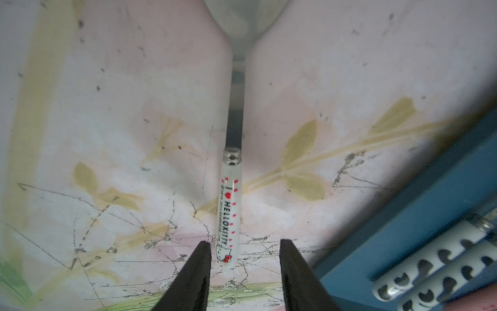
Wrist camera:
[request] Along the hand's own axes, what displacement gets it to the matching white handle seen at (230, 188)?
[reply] left: 0.8 centimeters, up: 3.5 centimeters, forward: 0.6 centimeters
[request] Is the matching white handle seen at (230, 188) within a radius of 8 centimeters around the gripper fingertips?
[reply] yes
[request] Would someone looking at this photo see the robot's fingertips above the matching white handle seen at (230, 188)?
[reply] no
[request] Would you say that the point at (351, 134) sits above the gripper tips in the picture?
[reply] yes
